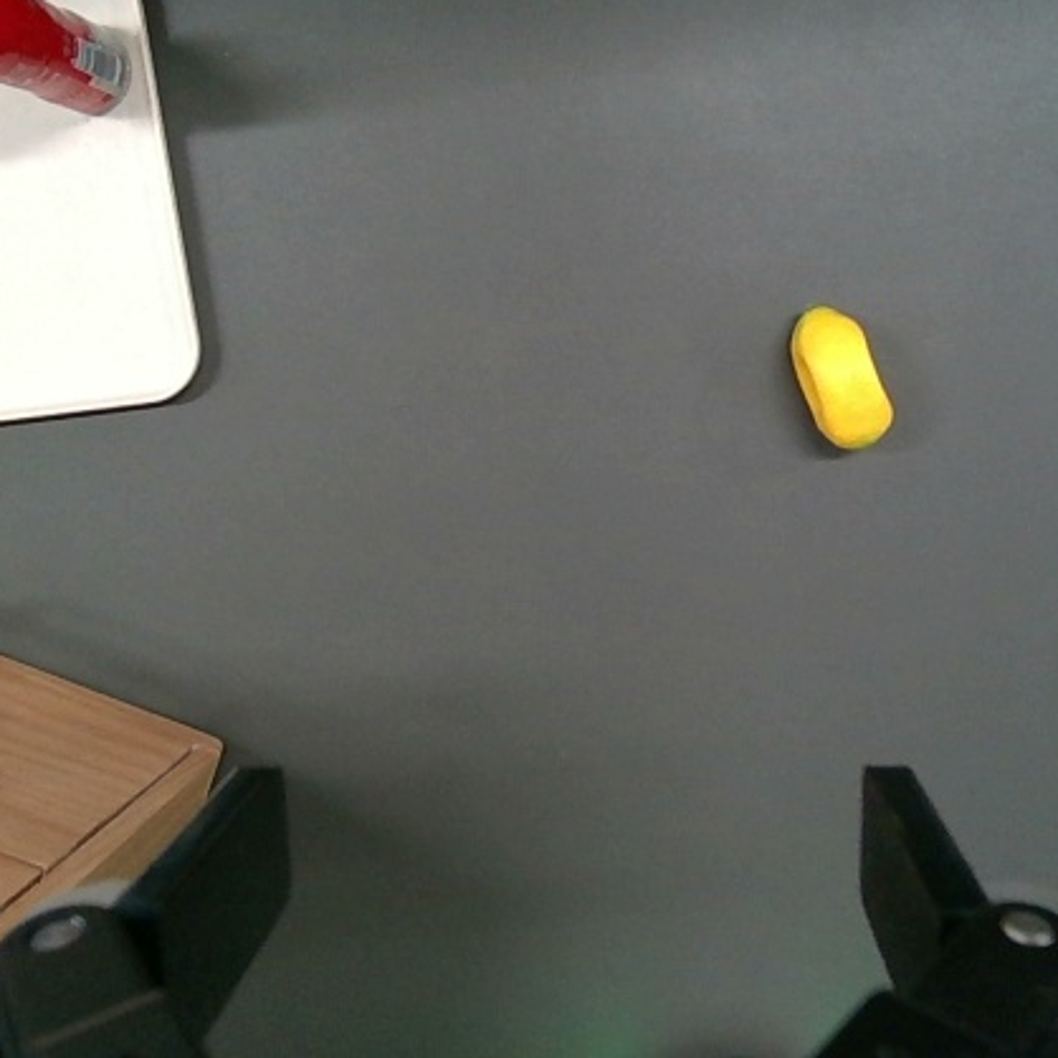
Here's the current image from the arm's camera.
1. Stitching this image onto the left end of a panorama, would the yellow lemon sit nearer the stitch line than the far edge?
Yes.
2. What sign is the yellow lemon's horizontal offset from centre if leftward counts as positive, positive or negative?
Negative.
